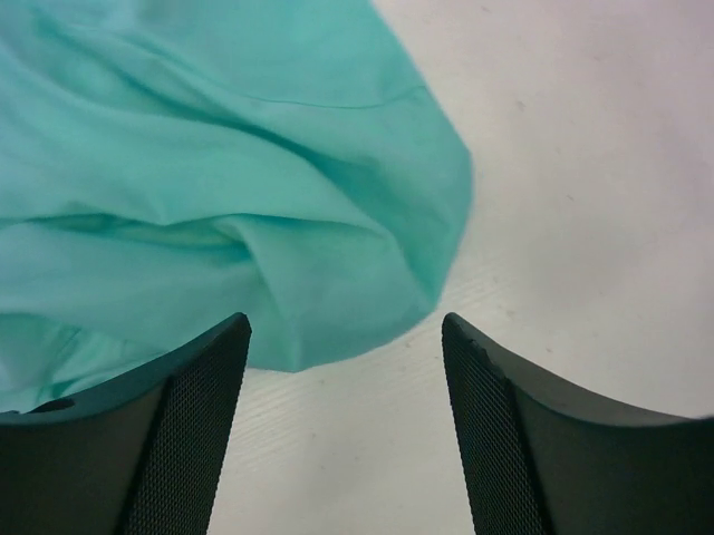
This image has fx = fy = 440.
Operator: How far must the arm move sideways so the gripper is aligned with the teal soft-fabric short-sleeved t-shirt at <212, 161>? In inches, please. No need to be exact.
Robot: It comes to 3 inches left.
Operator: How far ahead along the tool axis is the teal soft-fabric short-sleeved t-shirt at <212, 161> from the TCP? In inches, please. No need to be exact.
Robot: 5 inches in the pointing direction.
